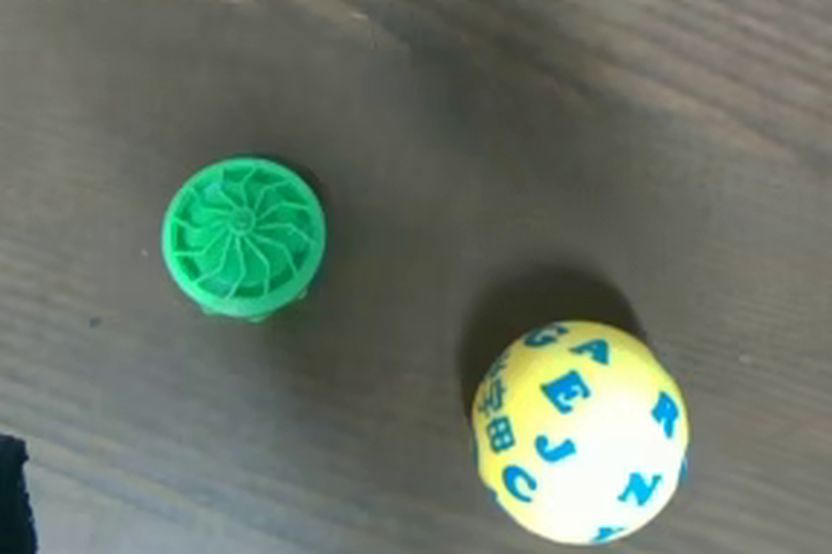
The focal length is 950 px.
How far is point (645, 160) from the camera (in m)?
0.366
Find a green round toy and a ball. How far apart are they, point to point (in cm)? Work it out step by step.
Green round toy: pixel (244, 216), depth ≈ 30.6 cm
Ball: pixel (581, 410), depth ≈ 26.4 cm
Difference across the image ≈ 11.6 cm
Depth difference = 30.6 - 26.4 = 4.2 cm
Straight-line distance = √(difference across the image² + depth difference²) = √(11.6² + 4.2²) = 12.3 cm
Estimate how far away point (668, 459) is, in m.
0.269
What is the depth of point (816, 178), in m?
0.376
